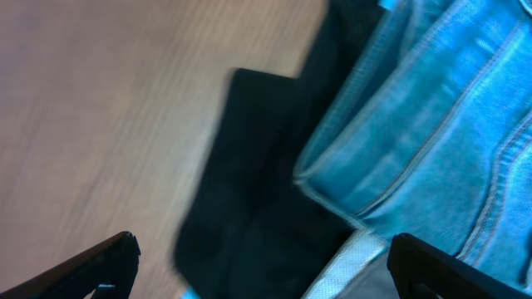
**Should the hand be moved left or right to match up with the jeans @ (414,164)?**
right

**How far are the fingers' ends from the black garment @ (263,237) (cm)? Leave out the unit.**
11.2

